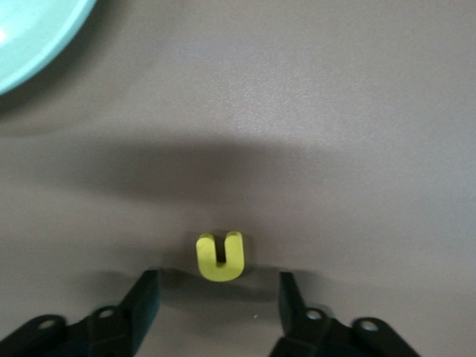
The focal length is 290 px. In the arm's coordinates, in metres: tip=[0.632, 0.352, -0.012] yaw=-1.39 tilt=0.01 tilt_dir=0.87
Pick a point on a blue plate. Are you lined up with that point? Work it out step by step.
Blue plate: pixel (37, 27)
Spot straight below the gripper: (220, 284)
Gap right in the image ≈ -0.080 m
Gap up in the image ≈ 0.134 m
Image right, in the arm's axes = (cos(yaw), sin(yaw)) = (cos(-1.39), sin(-1.39)) = (0.180, -0.984)
Image up, in the arm's axes = (-sin(yaw), cos(yaw)) = (0.984, 0.180)
Move = gap right × image right + gap up × image up = -0.080 × (0.180, -0.984) + 0.134 × (0.984, 0.180) = (0.117, 0.103) m
New position = tip + move = (0.632, 0.352) + (0.117, 0.103) = (0.749, 0.455) m
Length of the move = √(0.117² + 0.103²) = 0.156 m
Lined up (within 0.02 m)? 0.156 ≥ 0.02, so no
